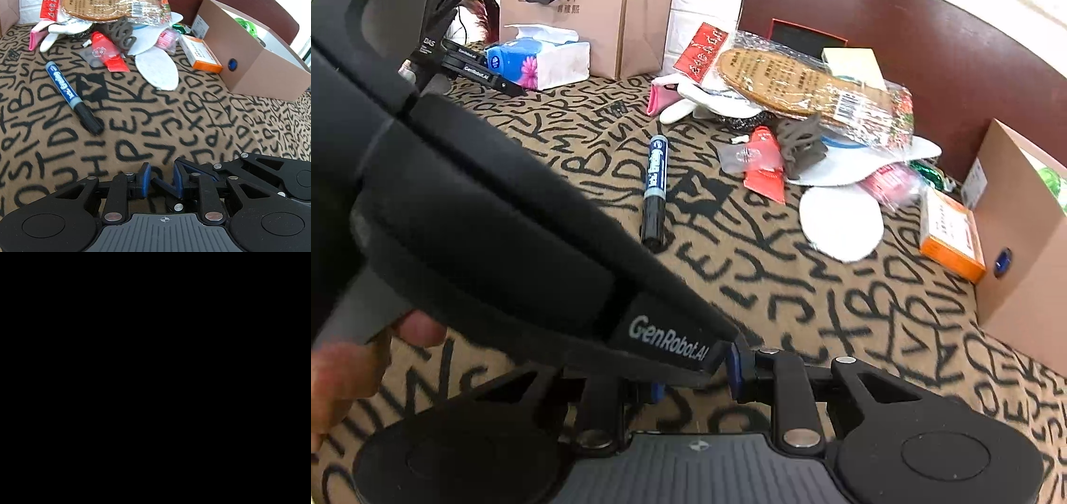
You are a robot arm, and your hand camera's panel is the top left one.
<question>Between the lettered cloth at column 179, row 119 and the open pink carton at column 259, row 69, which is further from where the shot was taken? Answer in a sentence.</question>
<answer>Of the two, the open pink carton at column 259, row 69 and the lettered cloth at column 179, row 119, the farther is the open pink carton.</answer>
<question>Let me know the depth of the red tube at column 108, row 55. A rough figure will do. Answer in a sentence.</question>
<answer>The distance from the camera to the red tube at column 108, row 55 is 25 cm.</answer>
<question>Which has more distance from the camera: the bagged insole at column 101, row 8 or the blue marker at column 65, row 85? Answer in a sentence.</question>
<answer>Checking the blue marker at column 65, row 85 against the bagged insole at column 101, row 8, the farther from the camera turns out to be the bagged insole.</answer>
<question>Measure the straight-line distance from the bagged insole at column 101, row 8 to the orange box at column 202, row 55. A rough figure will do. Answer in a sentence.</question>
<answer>Taking depth into account, the bagged insole at column 101, row 8 and the orange box at column 202, row 55 are 22 cm apart.</answer>
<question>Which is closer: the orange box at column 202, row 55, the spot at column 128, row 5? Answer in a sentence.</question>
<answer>Comparing the orange box at column 202, row 55 with the spot at column 128, row 5, the nearer to the camera is the spot at column 128, row 5.</answer>
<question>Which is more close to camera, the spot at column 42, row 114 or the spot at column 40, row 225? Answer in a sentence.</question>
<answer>Of the spot at column 42, row 114 and the spot at column 40, row 225, the camera is closer to the spot at column 40, row 225.</answer>
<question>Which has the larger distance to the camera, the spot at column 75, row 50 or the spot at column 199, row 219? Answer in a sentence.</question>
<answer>For the spot at column 75, row 50 versus the spot at column 199, row 219, the deeper object is the spot at column 75, row 50.</answer>
